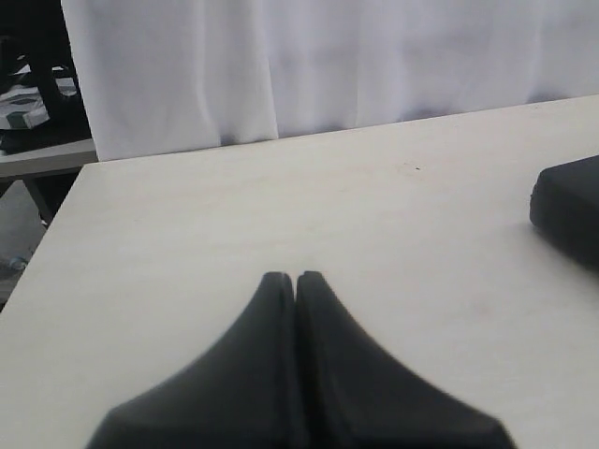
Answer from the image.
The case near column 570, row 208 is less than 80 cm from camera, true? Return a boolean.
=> True
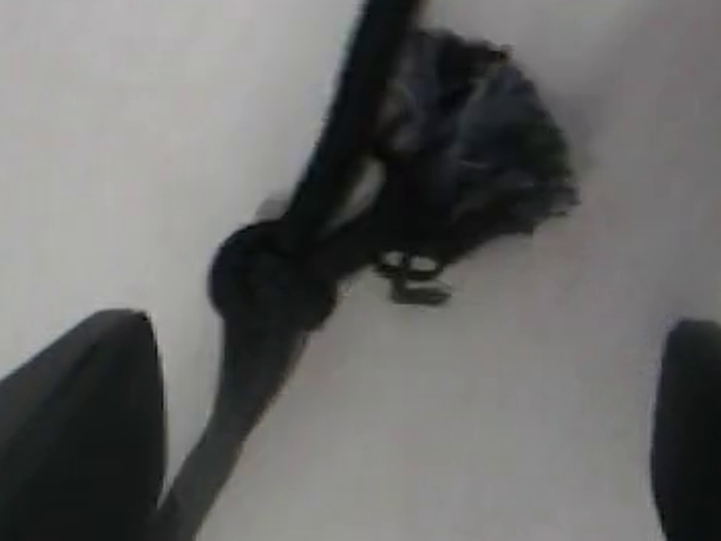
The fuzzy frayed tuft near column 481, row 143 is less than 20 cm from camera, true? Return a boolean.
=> True
